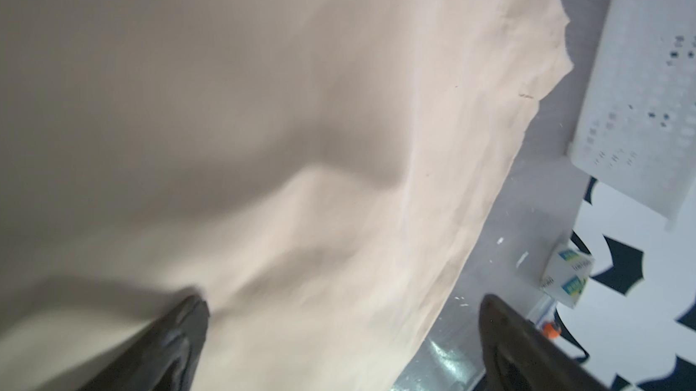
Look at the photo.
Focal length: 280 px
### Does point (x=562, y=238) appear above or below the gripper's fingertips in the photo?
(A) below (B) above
(B) above

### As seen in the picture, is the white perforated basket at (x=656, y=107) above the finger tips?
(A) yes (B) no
(A) yes

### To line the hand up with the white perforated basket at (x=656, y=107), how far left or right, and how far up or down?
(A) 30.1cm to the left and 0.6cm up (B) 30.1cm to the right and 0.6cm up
(B) 30.1cm to the right and 0.6cm up

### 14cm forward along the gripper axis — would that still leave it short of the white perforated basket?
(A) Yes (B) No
(A) Yes

